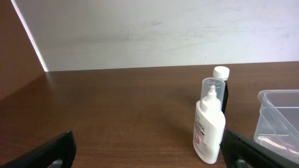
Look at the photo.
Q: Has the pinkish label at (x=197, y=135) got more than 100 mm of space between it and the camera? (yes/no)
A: yes
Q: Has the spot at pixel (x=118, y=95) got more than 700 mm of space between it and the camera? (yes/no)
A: no
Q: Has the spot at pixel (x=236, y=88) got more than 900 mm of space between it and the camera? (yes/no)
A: no
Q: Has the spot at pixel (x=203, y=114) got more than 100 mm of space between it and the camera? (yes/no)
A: yes
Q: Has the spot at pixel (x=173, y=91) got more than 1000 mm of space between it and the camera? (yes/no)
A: no
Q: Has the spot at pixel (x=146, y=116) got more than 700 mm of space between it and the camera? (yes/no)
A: no
